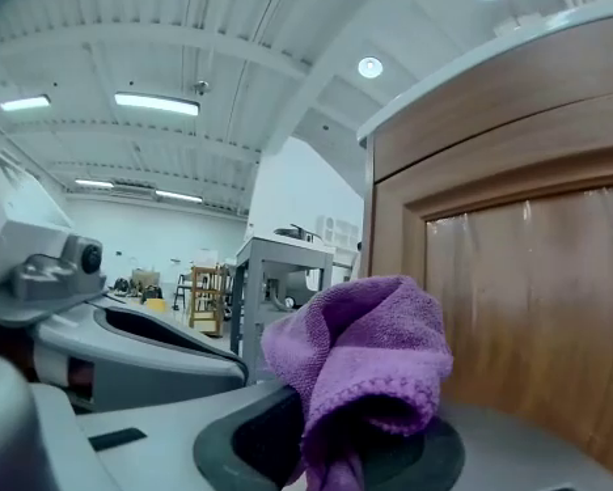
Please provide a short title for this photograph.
Robot Gripper in a Workshop
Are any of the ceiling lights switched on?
Yes, several ceiling lights are lit.
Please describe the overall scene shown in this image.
A gripper holds a bunched purple cloth beside a brown wooden cabinet with a pale top. Behind it is a large, bright room with a white ceiling, strip lights and a grey table. Various pieces of furniture and equipment stand farther back.
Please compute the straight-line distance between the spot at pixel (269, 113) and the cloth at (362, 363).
342 cm.
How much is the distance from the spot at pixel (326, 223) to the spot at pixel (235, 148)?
229 cm.
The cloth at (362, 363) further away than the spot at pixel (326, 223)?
No.
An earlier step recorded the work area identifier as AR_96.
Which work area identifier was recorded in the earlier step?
AR_96
